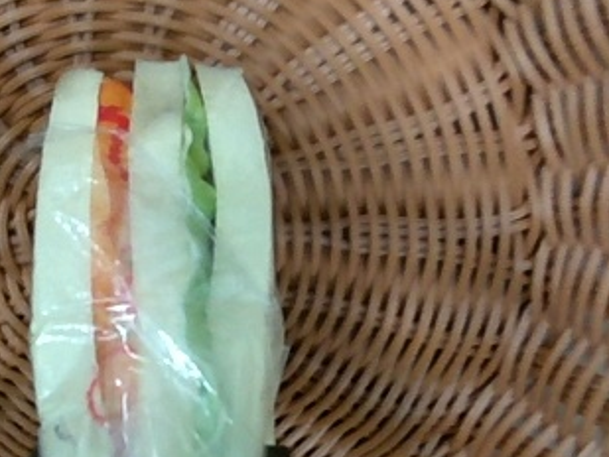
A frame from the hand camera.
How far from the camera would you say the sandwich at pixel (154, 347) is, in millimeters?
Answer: The depth is 143 mm.
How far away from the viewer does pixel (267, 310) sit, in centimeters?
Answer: 15.4 cm from the camera.
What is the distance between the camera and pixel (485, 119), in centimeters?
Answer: About 19.8 cm.
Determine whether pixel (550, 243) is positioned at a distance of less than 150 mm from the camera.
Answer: no
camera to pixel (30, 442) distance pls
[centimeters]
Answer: It's about 22.0 cm away.
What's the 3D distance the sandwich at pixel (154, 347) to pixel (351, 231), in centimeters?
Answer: About 7.8 cm apart.
